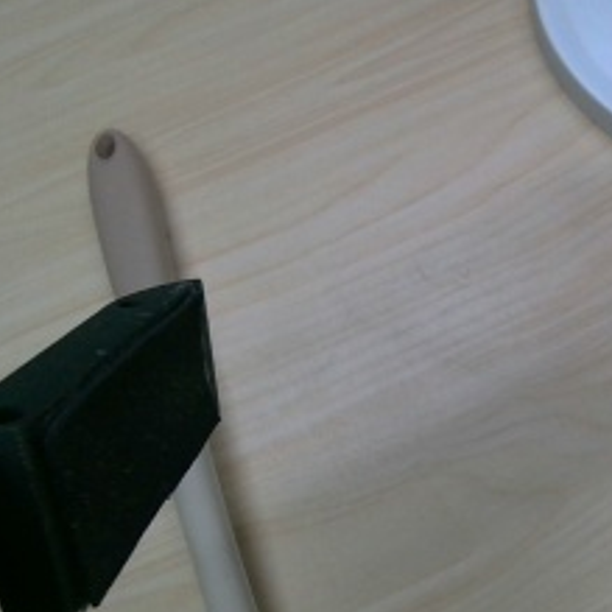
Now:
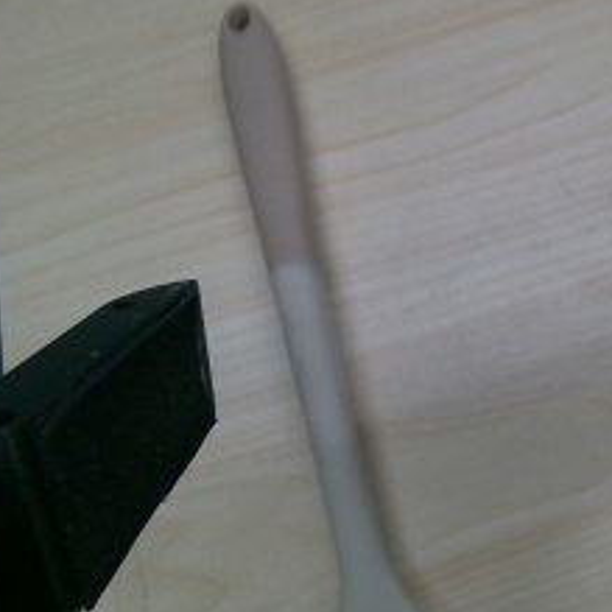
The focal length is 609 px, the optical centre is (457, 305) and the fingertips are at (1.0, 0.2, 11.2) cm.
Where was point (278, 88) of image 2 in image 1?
[146, 207]
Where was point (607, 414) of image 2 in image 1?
[473, 487]
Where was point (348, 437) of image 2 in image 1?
[227, 542]
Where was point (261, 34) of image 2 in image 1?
[127, 157]
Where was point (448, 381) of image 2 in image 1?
[323, 473]
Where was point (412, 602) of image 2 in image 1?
out of view
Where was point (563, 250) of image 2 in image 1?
[423, 333]
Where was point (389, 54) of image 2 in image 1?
[253, 162]
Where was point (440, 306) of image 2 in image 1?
[312, 400]
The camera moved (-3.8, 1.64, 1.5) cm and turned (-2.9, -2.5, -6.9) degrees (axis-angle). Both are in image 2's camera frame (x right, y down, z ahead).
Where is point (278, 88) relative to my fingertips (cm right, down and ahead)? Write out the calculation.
Match in image 1: (146, 207)
Lens distortion: small
Corrected for the turn = (146, 207) rotated by (2.9, 2.5, 6.9) degrees = (191, 143)
Disparity in x = 191 - 278 = -87 px
Pixels from centre = 191 - 457 = -266 px
Depth = (focal length × move right - pixels from centre × move ahead) / disparity = (609 × (-3.8) - (-266) × 1.5) / (-87) = (-2314.2 - (-399)) / (-87) = -1915.2 / (-87) = 22.0 cm
Right of the camera = (x - centre x) × depth / focal length = (278 - 457) × 22.0 / 609 = -6.5 cm
Down from the camera = (y - centre y) × depth / focal length = (88 - 305) × 22.0 / 609 = -7.8 cm
Offset = (right, down, depth) - fingertips = (-6.5, -7.8, 22.0) - (1.0, 0.2, 11.2) = (-7.5, -8.0, 10.8) cm
If I closed now, would that point be between the fingertips? no
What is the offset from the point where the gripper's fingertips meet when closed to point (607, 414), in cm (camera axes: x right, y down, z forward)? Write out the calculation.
Match in image 1: (473, 487)
Lens distortion: small
Corrected for the turn = (473, 487) rotated by (2.9, 2.5, 6.9) degrees = (479, 456)
Disparity in x = 479 - 607 = -128 px
Pixels from centre = 479 - 457 = 22 px
Depth = (focal length × move right - pixels from centre × move ahead) / disparity = (609 × (-3.8) - 22 × 1.5) / (-128) = (-2314.2 - 33) / (-128) = -2347.2 / (-128) = 18.3 cm
Right of the camera = (x - centre x) × depth / focal length = (607 - 457) × 18.3 / 609 = 4.5 cm
Down from the camera = (y - centre y) × depth / focal length = (414 - 305) × 18.3 / 609 = 3.3 cm
Offset = (right, down, depth) - fingertips = (4.5, 3.3, 18.3) - (1.0, 0.2, 11.2) = (3.5, 3.1, 7.1) cm
If I closed now, would that point be between the fingertips? no
